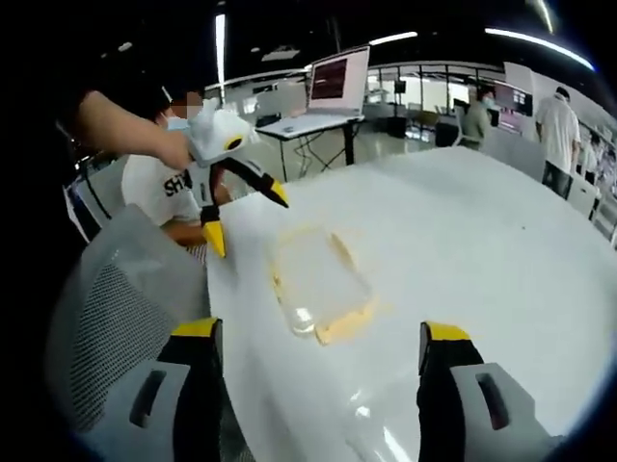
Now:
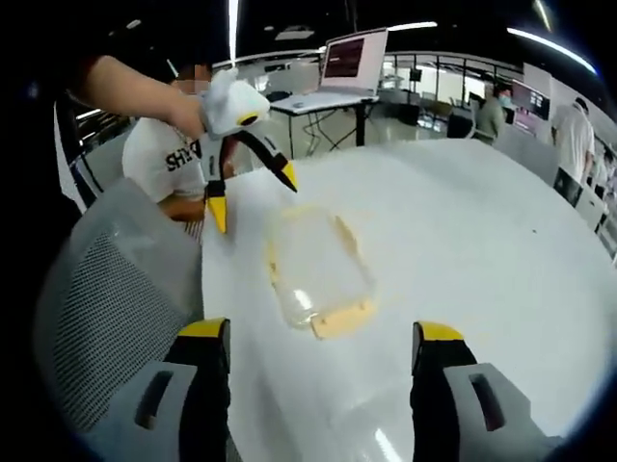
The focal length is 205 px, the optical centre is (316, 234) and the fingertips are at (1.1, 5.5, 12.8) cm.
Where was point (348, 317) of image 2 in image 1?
[349, 323]
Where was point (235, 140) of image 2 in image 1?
[221, 167]
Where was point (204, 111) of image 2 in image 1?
[191, 140]
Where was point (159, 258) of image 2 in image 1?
[165, 281]
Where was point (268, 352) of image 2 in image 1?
[276, 360]
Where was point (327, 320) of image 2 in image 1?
[330, 328]
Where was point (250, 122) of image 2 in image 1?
[235, 146]
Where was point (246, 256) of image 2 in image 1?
[248, 276]
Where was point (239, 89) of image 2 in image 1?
[223, 117]
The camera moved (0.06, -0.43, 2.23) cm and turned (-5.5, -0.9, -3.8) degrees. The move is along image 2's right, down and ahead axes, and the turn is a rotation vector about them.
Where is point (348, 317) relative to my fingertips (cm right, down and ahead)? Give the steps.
Match in image 1: (349, 323)
Lens distortion: too large to triangulate
Estimated depth ≈ 19.3 cm
Right of the camera ≈ 3.2 cm
Down from the camera ≈ 8.4 cm
Offset = (right, down, depth) - fingertips = (3.2, 8.4, 19.3) - (1.1, 5.5, 12.8) = (2.1, 2.9, 6.5) cm
Would closing now pinch that exact spot? no
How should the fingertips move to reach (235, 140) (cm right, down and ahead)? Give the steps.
Match in image 1: (221, 167)
Lens distortion: too large to triangulate
Estimated depth ≈ 26.2 cm
Right of the camera ≈ -11.9 cm
Down from the camera ≈ -13.9 cm
Offset = (right, down, depth) - fingertips = (-11.9, -13.9, 26.2) - (1.1, 5.5, 12.8) = (-13.0, -19.4, 13.4) cm
Would closing now pinch that exact spot? no
